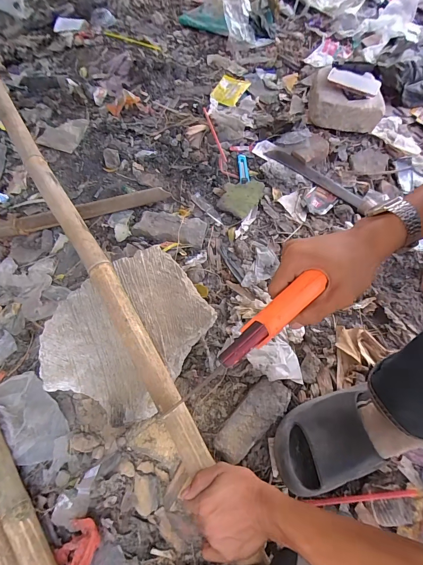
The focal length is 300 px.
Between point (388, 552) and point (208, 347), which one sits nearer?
point (388, 552)

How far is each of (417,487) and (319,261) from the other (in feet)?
1.42

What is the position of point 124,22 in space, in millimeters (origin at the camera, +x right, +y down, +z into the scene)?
(-306, -914, 1072)

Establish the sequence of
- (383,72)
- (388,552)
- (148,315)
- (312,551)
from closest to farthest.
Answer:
(388,552)
(312,551)
(148,315)
(383,72)

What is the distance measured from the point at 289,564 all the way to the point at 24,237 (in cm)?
76.1

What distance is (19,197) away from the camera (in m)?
0.77

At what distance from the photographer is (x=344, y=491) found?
1.565 ft

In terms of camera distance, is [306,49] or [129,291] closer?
[129,291]

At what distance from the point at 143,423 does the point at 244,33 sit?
48.21 inches

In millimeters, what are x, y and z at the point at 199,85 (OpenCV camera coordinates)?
(-38, -631, 975)

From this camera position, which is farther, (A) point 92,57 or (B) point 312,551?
(A) point 92,57

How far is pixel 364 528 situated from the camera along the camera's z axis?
1.012 feet

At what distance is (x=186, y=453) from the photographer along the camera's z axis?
0.44 meters

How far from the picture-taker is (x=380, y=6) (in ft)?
3.64

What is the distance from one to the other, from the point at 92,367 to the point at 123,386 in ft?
0.21

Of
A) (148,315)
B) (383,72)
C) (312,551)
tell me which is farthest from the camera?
(383,72)

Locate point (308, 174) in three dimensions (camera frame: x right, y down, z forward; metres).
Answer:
(0.251, -0.280, 0.789)

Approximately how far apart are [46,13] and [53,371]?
1.35m

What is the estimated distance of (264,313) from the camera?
0.33 meters

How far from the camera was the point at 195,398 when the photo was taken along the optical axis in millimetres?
547

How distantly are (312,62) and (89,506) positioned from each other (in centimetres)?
133.7

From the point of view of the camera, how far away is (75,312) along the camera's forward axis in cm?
55.0

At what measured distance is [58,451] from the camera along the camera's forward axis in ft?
1.72
